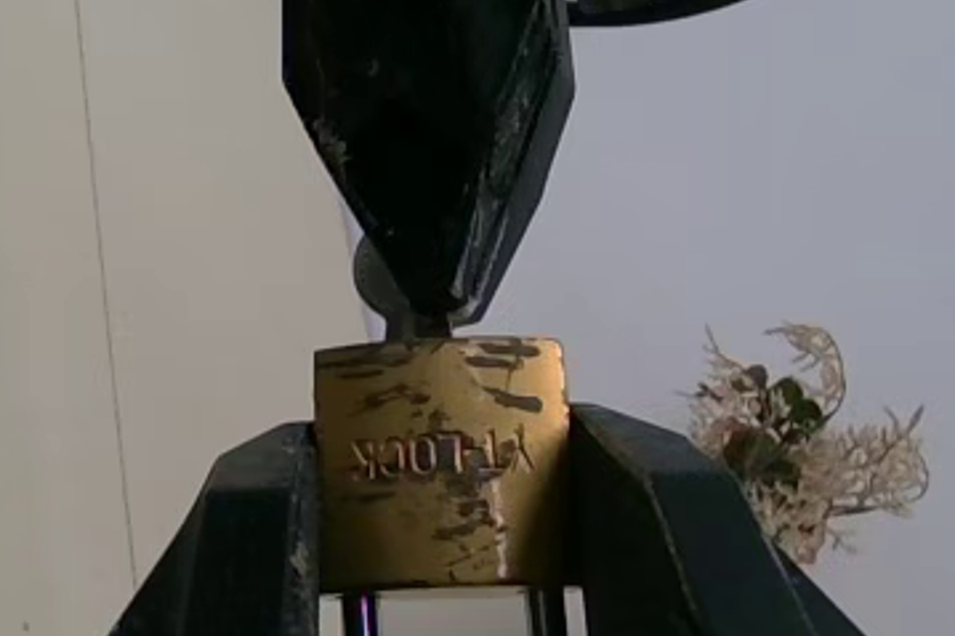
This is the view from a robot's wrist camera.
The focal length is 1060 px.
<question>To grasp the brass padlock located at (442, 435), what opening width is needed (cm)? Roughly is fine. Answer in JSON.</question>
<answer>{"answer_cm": 2}</answer>
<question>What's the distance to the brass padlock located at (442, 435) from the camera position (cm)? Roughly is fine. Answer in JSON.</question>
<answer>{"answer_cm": 9}</answer>
